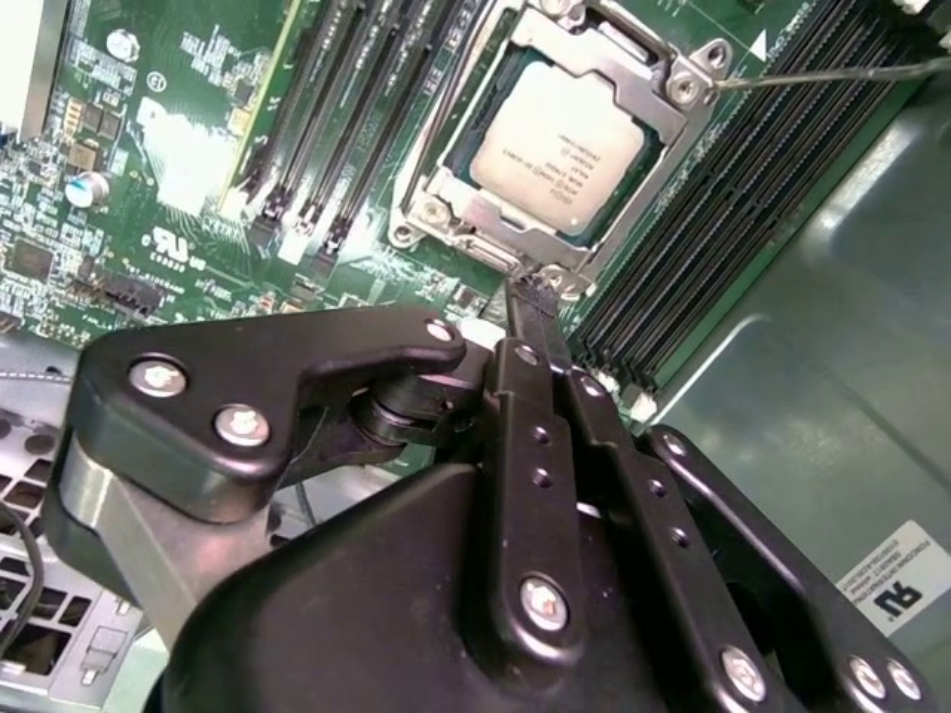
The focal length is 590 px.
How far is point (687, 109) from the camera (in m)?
0.176
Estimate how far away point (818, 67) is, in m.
0.175
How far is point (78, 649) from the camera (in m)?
0.193
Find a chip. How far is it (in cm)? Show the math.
Position in the image: (559, 147)
Edges: (523, 209), (600, 79)
Size in pixels = √((600 - 523)² + (209 - 79)²) = 151 px
Real size ≈ 4.3 cm
Distance from the camera = focal length × real size / size in pixels = 590 × 4.3 / 151 = 16.8 cm
